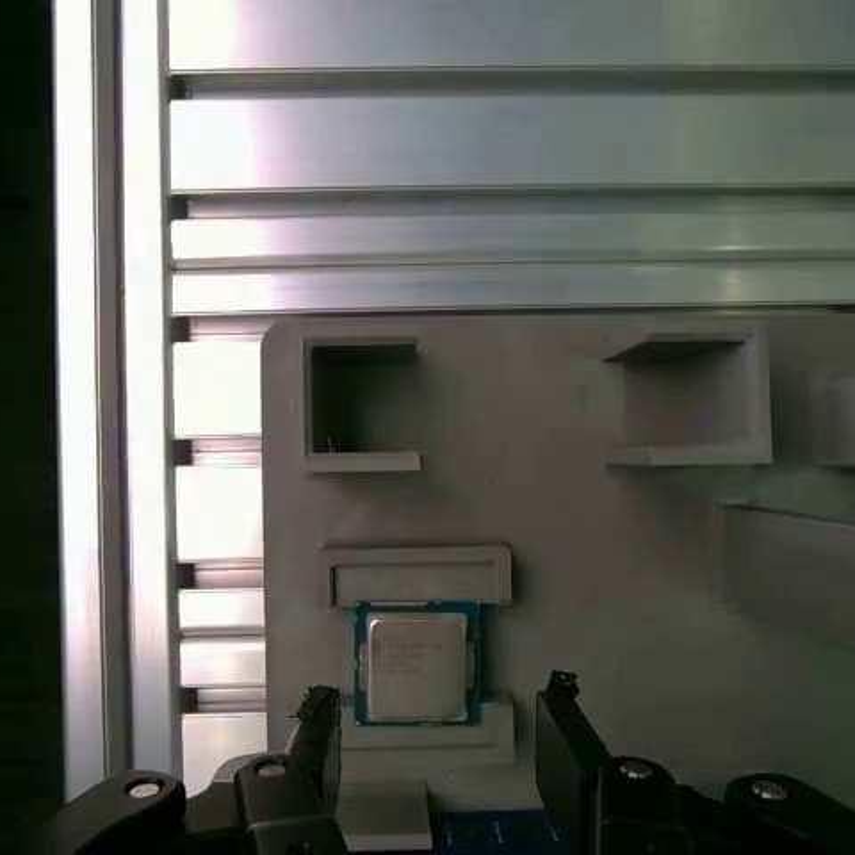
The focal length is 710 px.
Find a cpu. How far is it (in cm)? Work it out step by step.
Location: (417, 665)
Edges: (355, 663), (483, 663)
Span in pixels = 483 − 355 = 128 px
Actual span ≈ 3.8 cm
Depth = focal length × actual span ÷ span in pixels = 710 × 3.8 ÷ 128 = 21.1 cm
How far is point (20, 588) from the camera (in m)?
1.071
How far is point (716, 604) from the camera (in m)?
0.224
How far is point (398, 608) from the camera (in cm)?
21.1
